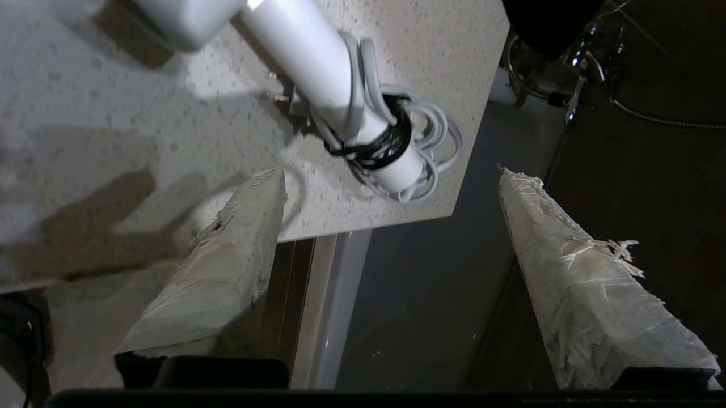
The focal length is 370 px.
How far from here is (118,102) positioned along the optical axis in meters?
0.16

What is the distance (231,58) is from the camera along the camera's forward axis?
0.19m

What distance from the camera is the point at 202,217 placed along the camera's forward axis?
209 millimetres

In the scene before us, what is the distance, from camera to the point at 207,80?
0.598 feet

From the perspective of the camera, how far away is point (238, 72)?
191mm
